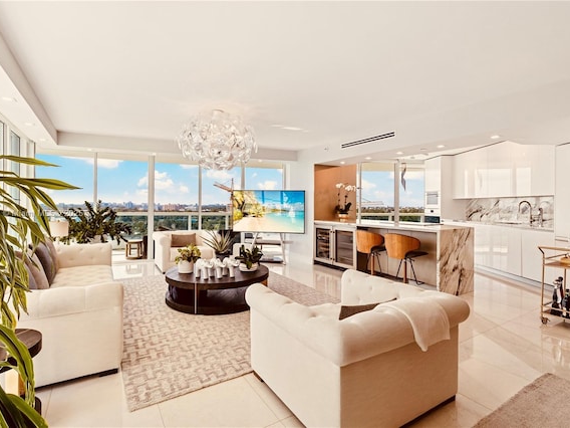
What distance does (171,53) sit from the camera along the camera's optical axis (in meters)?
2.72

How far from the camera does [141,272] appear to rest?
5842 millimetres

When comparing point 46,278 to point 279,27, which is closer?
point 279,27

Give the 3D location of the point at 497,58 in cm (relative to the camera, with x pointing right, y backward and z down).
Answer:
(181, -286, -133)

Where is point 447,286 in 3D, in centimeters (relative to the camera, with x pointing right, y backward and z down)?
(231, -476, 104)

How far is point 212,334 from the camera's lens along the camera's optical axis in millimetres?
3182

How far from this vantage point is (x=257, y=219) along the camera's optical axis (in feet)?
23.9

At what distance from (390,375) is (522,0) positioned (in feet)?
7.75

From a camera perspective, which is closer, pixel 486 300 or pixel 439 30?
pixel 439 30

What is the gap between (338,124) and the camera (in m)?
5.14

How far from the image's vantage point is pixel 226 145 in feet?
13.6

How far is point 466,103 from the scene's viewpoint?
4.11 metres

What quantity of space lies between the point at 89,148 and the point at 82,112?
1.69m

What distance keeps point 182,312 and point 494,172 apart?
630 cm

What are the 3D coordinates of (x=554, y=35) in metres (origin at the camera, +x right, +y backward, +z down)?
(1.98, -2.48, -1.31)

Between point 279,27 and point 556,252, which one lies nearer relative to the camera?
point 279,27

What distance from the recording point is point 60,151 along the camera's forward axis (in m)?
6.49

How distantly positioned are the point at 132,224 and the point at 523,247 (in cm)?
728

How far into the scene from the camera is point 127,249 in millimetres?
7029

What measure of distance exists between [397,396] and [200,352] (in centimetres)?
169

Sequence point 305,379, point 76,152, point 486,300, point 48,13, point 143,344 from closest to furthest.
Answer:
point 305,379 → point 48,13 → point 143,344 → point 486,300 → point 76,152

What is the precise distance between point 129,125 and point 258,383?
14.7 ft

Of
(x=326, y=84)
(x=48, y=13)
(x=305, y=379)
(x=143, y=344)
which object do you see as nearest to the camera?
(x=305, y=379)
